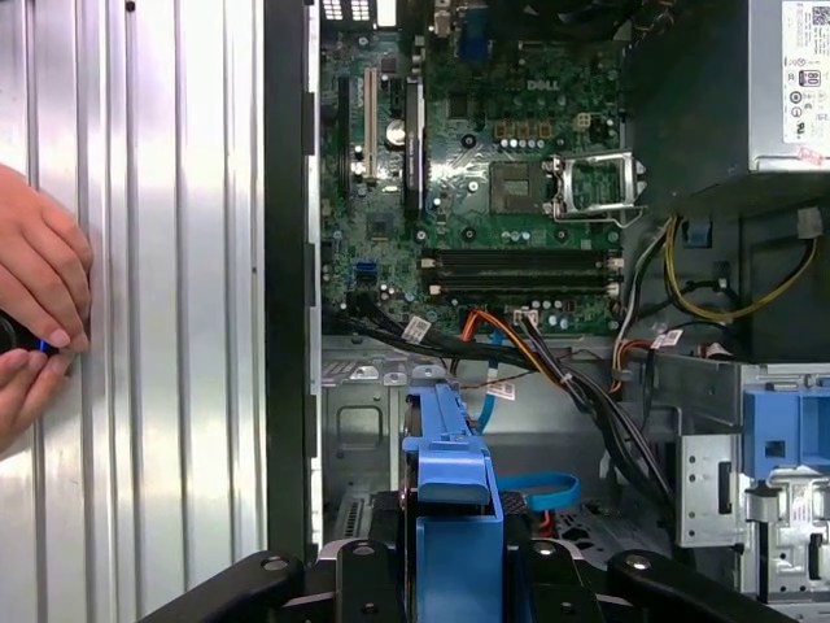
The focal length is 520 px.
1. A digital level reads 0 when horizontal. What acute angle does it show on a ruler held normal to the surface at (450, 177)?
89°.
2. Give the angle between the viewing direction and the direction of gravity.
2°.
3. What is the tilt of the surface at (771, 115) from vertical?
89°.
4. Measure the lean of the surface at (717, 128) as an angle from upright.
0°.
